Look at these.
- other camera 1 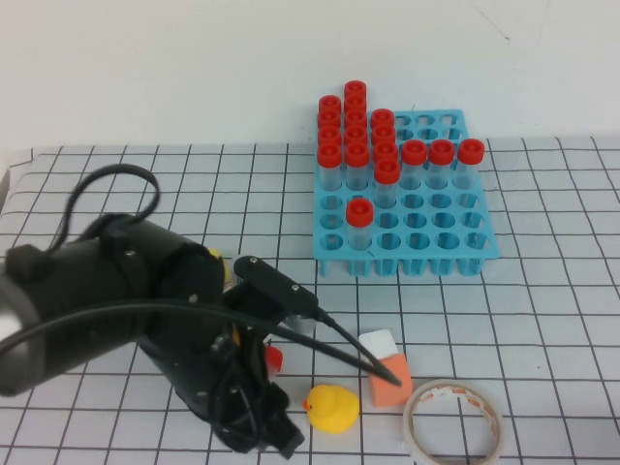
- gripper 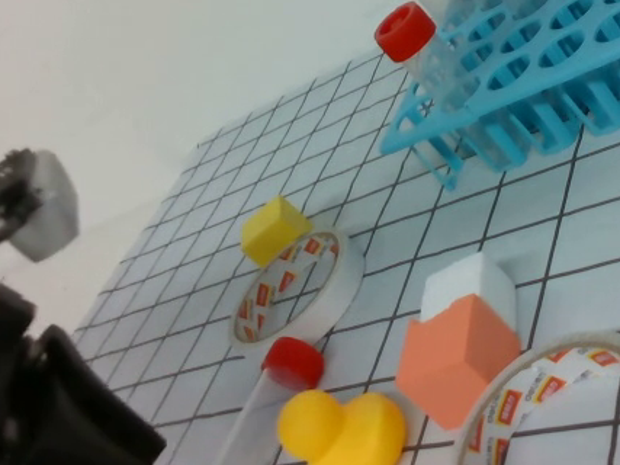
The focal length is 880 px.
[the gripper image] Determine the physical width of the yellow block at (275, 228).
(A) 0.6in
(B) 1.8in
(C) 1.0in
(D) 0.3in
B

